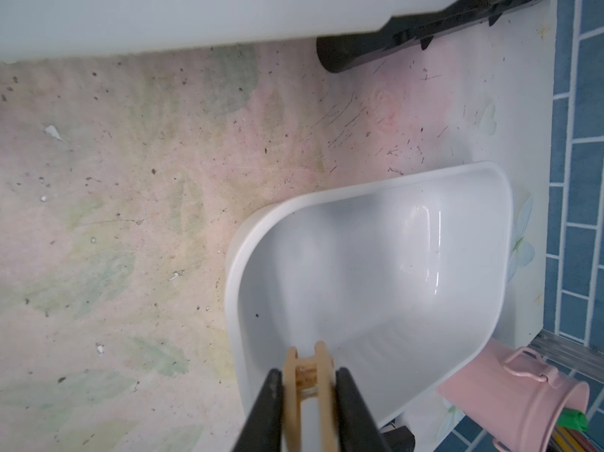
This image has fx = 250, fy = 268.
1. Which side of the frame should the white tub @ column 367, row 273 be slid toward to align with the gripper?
left
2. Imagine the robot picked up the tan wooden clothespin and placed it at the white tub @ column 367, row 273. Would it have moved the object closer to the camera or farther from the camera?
farther
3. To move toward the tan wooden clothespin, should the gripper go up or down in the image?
up
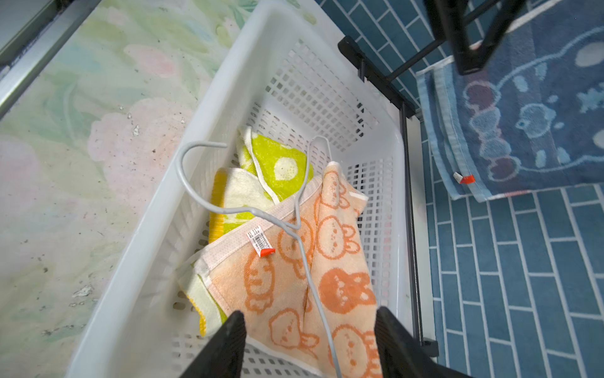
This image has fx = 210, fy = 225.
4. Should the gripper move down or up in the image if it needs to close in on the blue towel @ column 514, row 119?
up
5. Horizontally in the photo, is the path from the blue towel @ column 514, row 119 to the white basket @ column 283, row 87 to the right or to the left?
left
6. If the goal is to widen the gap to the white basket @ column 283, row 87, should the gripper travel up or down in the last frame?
down
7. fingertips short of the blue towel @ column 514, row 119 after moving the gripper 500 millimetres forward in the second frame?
nope
